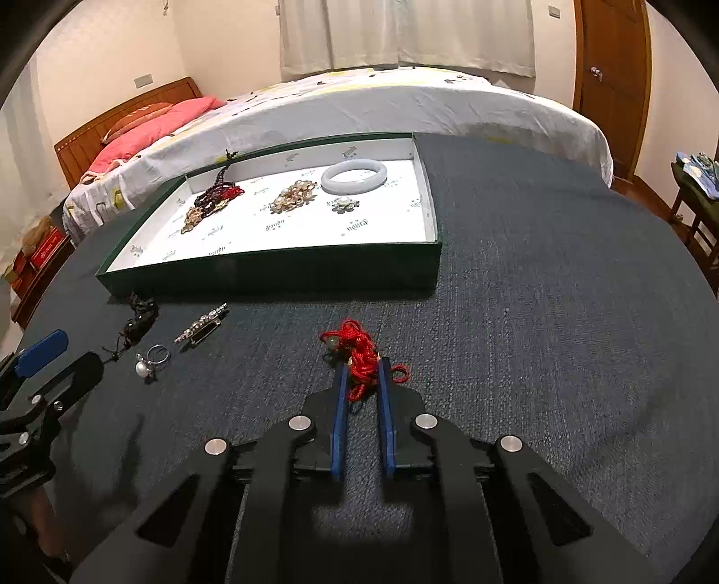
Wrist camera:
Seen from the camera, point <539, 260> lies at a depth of 0.168 metres.
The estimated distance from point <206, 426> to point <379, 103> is 0.527 metres.
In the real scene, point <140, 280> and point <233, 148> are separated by 0.465 metres, point to point.
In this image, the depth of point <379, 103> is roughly 0.406 metres.
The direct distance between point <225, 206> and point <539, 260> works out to 0.317 metres.
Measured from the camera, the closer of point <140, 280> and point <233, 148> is point <140, 280>.
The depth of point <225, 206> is 0.277 metres.
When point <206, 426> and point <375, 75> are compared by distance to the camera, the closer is point <206, 426>.
